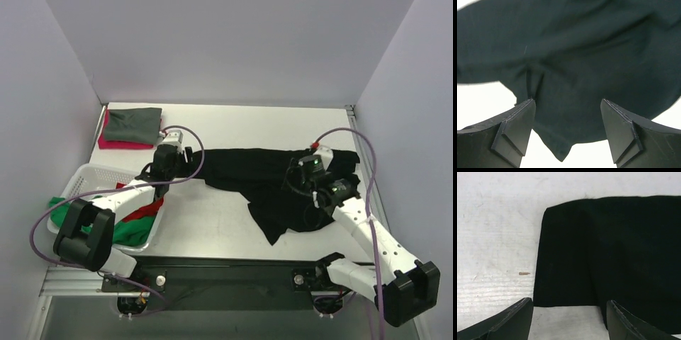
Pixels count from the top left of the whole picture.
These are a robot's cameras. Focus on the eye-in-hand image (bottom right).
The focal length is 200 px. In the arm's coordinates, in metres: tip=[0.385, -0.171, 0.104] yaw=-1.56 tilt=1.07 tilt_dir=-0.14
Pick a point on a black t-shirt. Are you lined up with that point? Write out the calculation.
Black t-shirt: at (641, 254)
Where the gripper would land, going straight down: (551, 307)
Error right in the picture ≈ 0.113 m
Error up in the picture ≈ 0.070 m
Picture right, in the arm's axes = (cos(yaw), sin(yaw)) = (cos(-1.56), sin(-1.56)) = (0.011, -1.000)
Picture up, in the arm's axes = (-sin(yaw), cos(yaw)) = (1.000, 0.011)
Move = error right · picture right + error up · picture up = 0.113 · (0.011, -1.000) + 0.070 · (1.000, 0.011) = (0.071, -0.112) m
Goal = tip + move = (0.385, -0.171) + (0.071, -0.112) = (0.456, -0.283) m
Length of the move = √(0.071² + (-0.112)²) = 0.133 m
Lined up (within 0.02 m)? 0.133 ≥ 0.02, so no
